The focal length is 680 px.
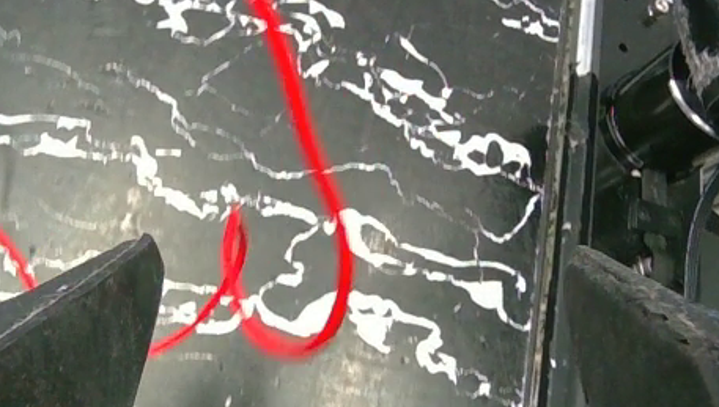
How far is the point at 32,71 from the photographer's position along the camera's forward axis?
1.034 ft

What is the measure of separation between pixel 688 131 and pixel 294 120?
0.644 ft

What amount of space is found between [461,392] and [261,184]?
0.444 feet

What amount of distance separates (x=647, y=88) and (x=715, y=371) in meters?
0.290

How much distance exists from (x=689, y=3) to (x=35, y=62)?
301mm

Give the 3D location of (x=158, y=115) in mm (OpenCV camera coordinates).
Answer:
(-96, -42, 324)

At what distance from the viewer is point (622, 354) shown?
11.8cm

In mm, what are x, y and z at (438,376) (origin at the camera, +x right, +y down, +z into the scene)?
(37, 80, 318)

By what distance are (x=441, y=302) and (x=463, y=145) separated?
0.087 meters

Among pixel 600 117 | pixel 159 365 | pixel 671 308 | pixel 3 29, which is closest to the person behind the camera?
pixel 671 308

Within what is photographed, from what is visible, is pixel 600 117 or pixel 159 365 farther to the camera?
pixel 600 117

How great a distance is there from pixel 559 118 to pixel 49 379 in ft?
1.093

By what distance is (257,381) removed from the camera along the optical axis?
0.973 ft

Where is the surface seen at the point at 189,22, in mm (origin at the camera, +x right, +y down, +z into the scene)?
(-86, -92, 344)

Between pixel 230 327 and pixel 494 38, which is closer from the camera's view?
pixel 230 327

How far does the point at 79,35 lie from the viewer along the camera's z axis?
327 mm

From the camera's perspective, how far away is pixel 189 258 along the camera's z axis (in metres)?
0.306

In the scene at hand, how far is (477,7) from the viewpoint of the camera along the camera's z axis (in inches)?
15.64

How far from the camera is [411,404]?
1.020 feet

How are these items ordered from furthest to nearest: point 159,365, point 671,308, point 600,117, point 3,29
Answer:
point 600,117
point 3,29
point 159,365
point 671,308

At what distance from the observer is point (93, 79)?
0.321m

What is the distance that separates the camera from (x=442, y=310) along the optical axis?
12.97 inches

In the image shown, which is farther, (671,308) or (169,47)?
(169,47)
